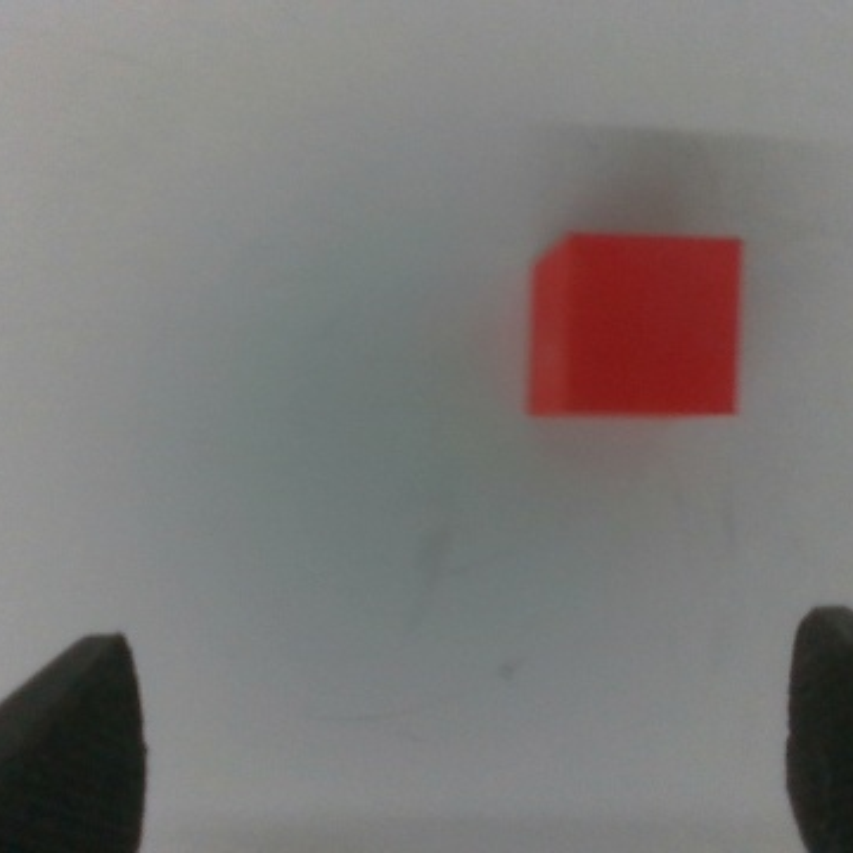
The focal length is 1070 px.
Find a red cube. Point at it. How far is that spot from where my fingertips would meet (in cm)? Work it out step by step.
Where the fingertips would meet: at (486, 689), depth ≈ 11.9 cm
Red cube: at (636, 325), depth ≈ 27.5 cm
Ahead = object depth - fingertip depth = 27.5 - 11.9 = 15.6 cm
Right of the fingertips ≈ 4.3 cm
Down from the fingertips ≈ -5.6 cm
Total distance = √(ahead² + right² + down²) = √(15.6² + 4.3² + (-5.6)²) = 17.1 cm
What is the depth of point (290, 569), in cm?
31.7
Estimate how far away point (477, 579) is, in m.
0.32
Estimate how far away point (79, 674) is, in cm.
10.2
